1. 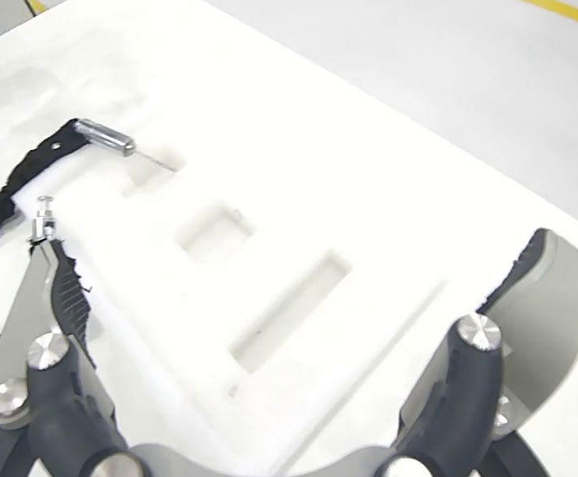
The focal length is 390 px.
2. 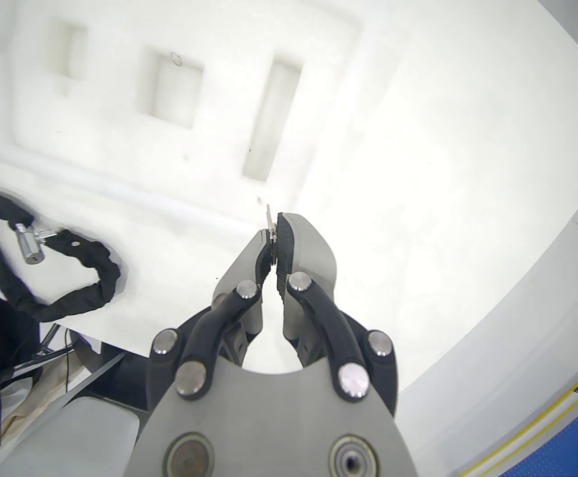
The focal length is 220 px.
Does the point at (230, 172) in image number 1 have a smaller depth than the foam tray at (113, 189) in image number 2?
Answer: nope
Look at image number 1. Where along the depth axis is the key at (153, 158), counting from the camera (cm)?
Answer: 34.3 cm
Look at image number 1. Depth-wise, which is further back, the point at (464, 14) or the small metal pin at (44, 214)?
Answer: the point at (464, 14)
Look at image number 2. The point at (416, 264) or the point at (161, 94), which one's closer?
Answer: the point at (161, 94)
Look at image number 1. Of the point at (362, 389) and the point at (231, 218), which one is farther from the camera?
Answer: the point at (231, 218)
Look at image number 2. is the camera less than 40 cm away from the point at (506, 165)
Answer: yep
